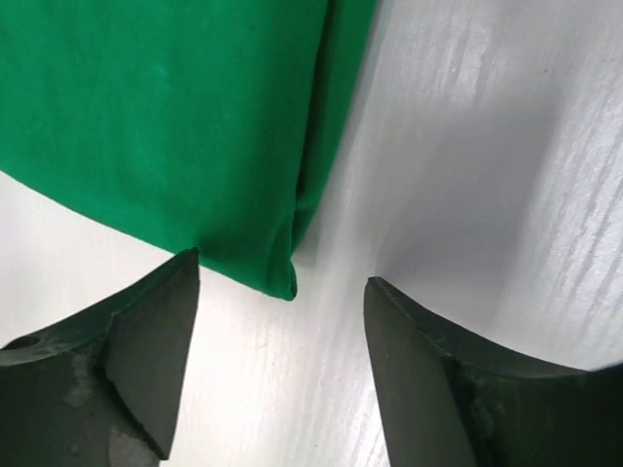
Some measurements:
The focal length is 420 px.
What is the distance between the camera and the surface at (366, 112)? Tell me briefly.
13.7 centimeters from the camera.
Find the distance between the surface at (269, 440) and the camera. Tell me briefly.
About 21.9 centimeters.
how far is the surface at (366, 112) from the surface at (269, 440) in real life
Tell me briefly.
About 17.4 centimeters.
Measure the straight-line distance from the surface at (250, 424) to the surface at (89, 88). Tell me briefly.
~18.0 centimeters
depth of the surface at (250, 424)
Tell me briefly.
It's 22.1 centimeters away.
Need depth of the surface at (14, 59) from the camera. Tell me briefly.
17.3 centimeters.
the depth at the surface at (440, 402)? Tell me briefly.
Somewhere near 7.7 centimeters.
So how far away from us is the surface at (507, 330) in this picture? Tell me briefly.
Looks like 14.5 centimeters.
